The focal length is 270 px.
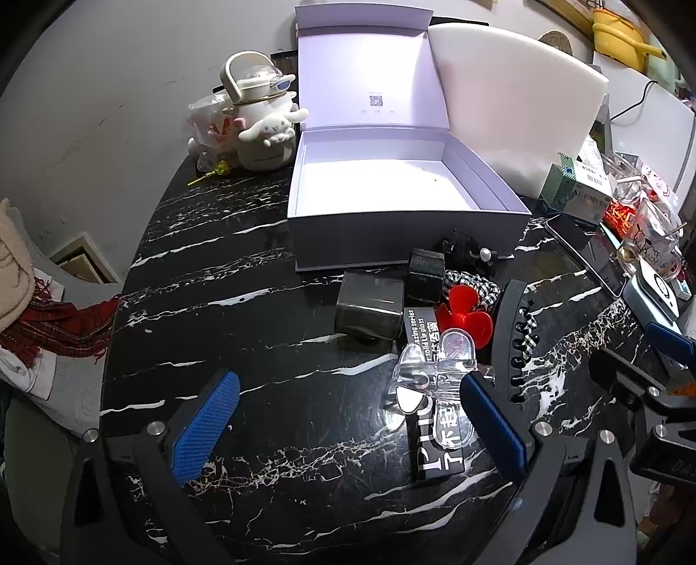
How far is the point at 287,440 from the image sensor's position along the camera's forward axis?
0.493 ft

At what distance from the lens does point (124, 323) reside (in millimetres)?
205

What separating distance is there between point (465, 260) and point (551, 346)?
11.3 centimetres

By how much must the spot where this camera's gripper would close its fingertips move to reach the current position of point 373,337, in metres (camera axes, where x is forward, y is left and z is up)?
(0.050, -0.018, 0.005)

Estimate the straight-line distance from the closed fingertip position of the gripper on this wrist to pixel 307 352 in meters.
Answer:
0.066

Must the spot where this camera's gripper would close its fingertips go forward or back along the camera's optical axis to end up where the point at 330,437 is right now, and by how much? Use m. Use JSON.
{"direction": "forward", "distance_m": 0.021}

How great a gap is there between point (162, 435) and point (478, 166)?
374 millimetres

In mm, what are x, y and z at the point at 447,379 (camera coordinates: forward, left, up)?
(138, -57, -48)

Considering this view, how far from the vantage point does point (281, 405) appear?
0.165 metres

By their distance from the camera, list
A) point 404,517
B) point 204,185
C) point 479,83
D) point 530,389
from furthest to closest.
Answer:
point 204,185, point 479,83, point 530,389, point 404,517

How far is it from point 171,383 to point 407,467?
184 millimetres

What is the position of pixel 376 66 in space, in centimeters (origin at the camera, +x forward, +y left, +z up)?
(30.0, -4.5, 35.4)

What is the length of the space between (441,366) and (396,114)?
0.357 m

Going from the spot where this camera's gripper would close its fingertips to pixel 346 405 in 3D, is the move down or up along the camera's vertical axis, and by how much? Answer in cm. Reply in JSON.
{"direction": "down", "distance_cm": 3.8}

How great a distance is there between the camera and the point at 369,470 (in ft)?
0.453

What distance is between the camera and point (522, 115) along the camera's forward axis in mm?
246

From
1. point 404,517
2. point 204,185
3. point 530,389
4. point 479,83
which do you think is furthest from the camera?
point 204,185

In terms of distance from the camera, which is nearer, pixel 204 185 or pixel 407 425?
pixel 407 425

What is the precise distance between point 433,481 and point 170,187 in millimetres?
544

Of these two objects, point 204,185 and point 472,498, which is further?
point 204,185

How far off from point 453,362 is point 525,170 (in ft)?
1.127

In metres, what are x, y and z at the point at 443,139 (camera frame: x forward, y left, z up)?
(0.341, -0.149, 0.238)

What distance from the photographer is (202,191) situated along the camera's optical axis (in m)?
0.350

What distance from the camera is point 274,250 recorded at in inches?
10.09

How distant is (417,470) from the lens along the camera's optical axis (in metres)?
0.136

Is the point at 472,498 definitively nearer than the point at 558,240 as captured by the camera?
Yes

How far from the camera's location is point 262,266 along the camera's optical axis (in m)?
0.244
